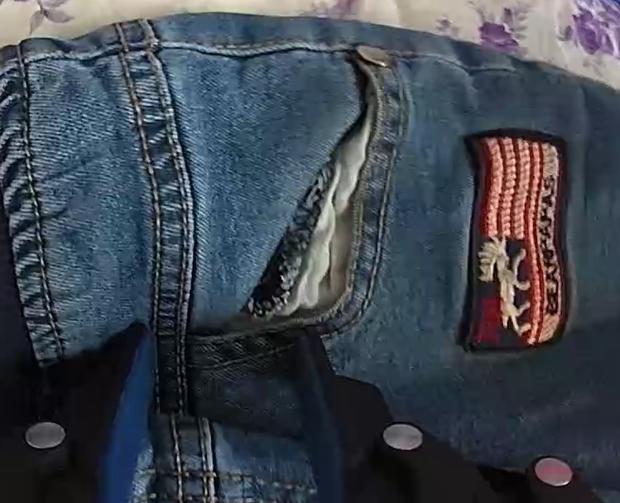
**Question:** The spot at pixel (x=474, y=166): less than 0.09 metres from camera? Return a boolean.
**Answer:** false

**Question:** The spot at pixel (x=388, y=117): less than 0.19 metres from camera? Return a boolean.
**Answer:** true

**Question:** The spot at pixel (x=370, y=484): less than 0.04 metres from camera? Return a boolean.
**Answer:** false

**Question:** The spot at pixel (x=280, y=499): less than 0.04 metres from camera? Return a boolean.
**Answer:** false

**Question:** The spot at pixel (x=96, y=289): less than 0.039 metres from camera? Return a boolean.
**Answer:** false

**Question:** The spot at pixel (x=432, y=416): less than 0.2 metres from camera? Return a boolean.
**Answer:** true

